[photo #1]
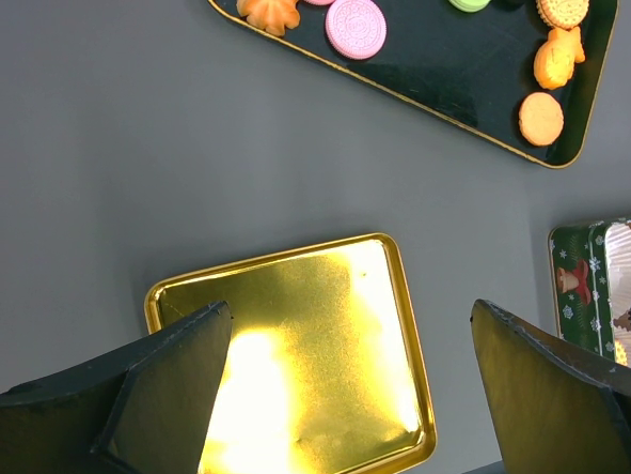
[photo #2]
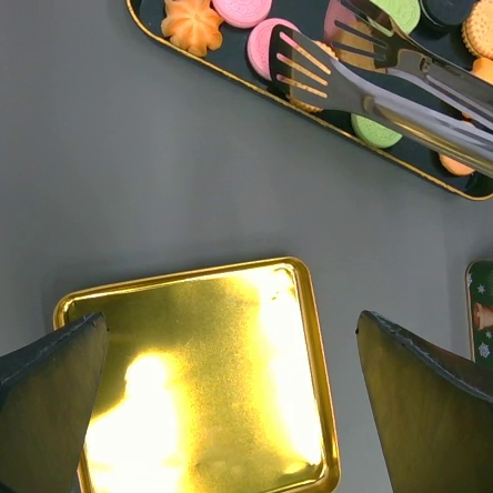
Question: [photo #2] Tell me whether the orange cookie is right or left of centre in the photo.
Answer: right

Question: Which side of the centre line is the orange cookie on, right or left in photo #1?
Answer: right

